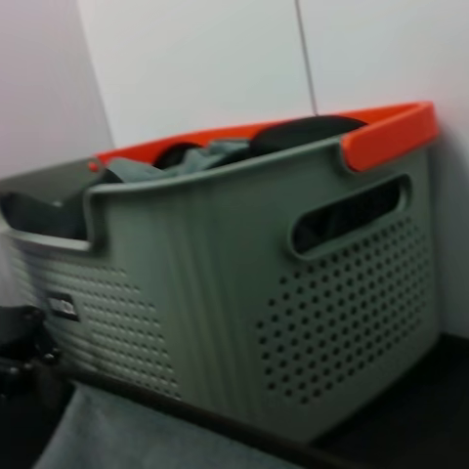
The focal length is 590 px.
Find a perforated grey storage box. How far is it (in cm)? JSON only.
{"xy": [201, 308], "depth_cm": 31.5}
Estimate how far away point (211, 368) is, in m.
0.328
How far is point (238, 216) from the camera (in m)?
0.306
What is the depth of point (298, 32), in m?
0.527
